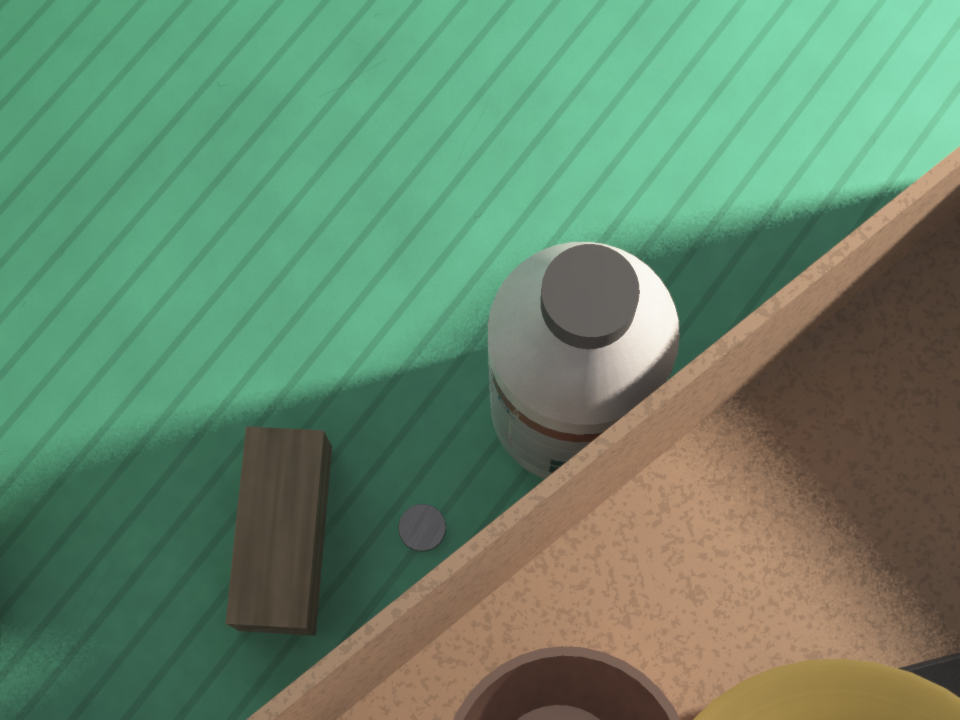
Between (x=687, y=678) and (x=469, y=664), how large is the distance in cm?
8.2

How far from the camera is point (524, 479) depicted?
1.871 ft

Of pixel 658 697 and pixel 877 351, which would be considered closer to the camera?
pixel 658 697

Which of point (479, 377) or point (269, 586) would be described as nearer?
point (269, 586)

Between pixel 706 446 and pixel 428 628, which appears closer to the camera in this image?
pixel 428 628

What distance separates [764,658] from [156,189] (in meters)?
0.309

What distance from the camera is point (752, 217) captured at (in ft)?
1.965

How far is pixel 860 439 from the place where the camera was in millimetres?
569

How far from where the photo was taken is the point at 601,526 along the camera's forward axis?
562 millimetres

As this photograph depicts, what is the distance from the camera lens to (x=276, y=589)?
0.532m

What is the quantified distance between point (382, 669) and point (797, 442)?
185 millimetres

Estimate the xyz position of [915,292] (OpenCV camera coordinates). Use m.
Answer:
(0.175, -0.027, 0.586)

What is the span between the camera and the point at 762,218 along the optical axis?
59.9 cm

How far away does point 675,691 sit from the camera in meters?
0.544

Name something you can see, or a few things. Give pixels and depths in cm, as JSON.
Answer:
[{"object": "block", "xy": [279, 531], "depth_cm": 53.8}]

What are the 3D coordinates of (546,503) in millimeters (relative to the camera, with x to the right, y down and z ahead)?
(21, 45, 456)

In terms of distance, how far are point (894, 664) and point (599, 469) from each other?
156 millimetres

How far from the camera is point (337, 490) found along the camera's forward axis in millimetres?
570
